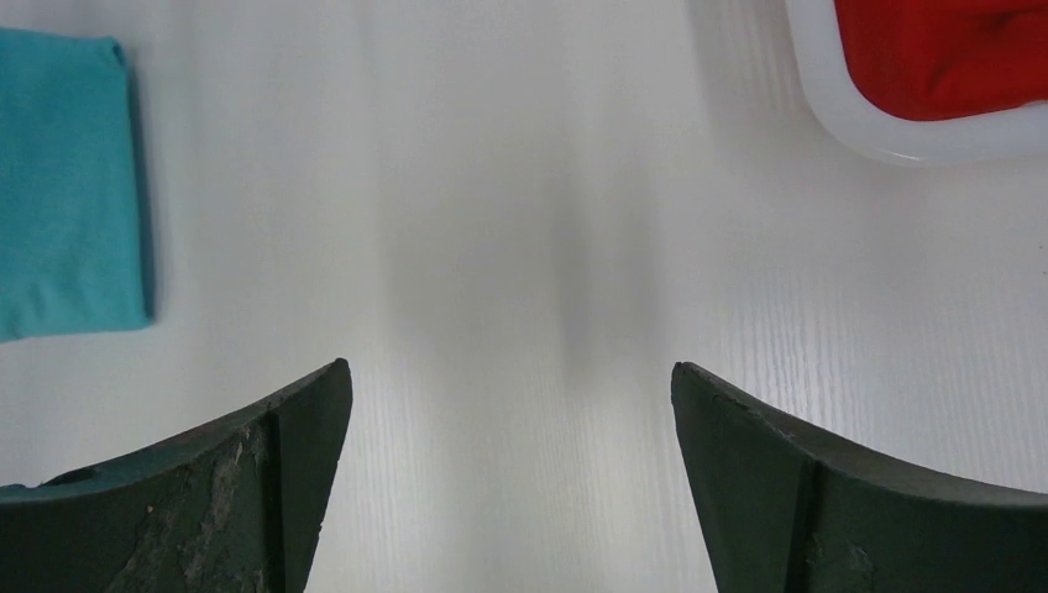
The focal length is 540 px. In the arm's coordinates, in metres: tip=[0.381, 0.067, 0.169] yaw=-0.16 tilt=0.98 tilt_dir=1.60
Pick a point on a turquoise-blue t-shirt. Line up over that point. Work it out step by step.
Turquoise-blue t-shirt: pixel (71, 240)
Going straight down, the gripper lands at: (588, 359)
Error right in the image ≈ -0.363 m
Error up in the image ≈ 0.080 m
Image right, in the arm's axes = (cos(yaw), sin(yaw)) = (cos(-0.16), sin(-0.16)) = (0.987, -0.159)
Image up, in the arm's axes = (-sin(yaw), cos(yaw)) = (0.159, 0.987)
Move = error right * image right + error up * image up = -0.363 * (0.987, -0.159) + 0.080 * (0.159, 0.987) = (-0.346, 0.137) m
New position = tip + move = (0.381, 0.067) + (-0.346, 0.137) = (0.035, 0.204) m
Distance to move = sqrt((-0.346)^2 + 0.137^2) = 0.372 m
Lined up before the move (within 0.02 m)? 0.372 >= 0.02, so no
